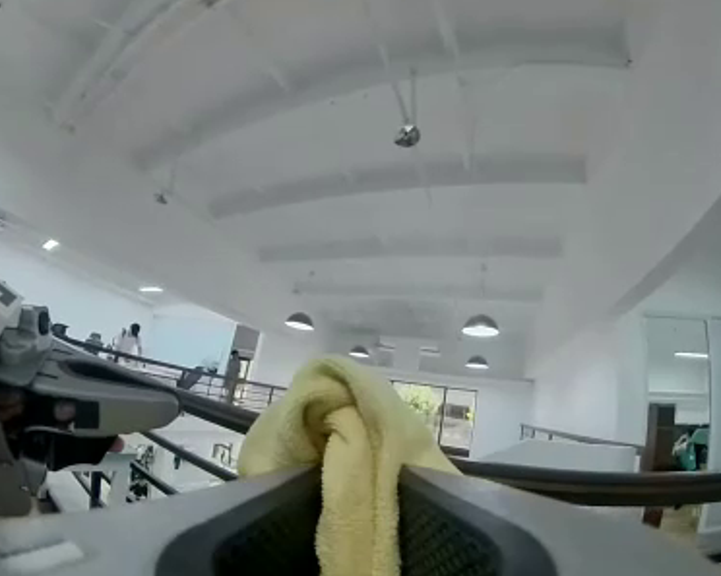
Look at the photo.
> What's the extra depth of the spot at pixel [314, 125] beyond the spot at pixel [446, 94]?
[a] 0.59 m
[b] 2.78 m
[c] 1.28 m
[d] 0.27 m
a
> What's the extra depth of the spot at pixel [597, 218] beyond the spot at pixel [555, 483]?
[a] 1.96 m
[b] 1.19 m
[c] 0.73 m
a
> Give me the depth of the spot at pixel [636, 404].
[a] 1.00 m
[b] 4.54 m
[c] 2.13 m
c
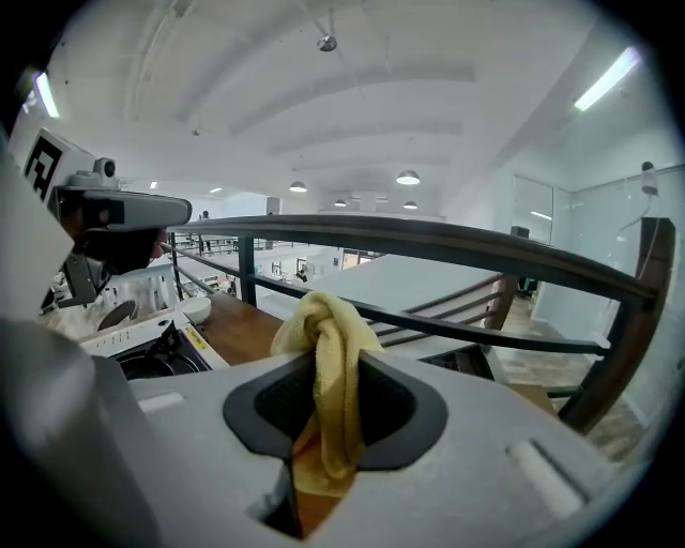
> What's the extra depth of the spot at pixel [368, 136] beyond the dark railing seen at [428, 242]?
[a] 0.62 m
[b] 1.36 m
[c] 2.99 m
c
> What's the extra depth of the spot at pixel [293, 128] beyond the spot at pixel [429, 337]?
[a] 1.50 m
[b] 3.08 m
a
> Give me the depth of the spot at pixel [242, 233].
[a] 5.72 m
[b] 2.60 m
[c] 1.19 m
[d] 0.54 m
d
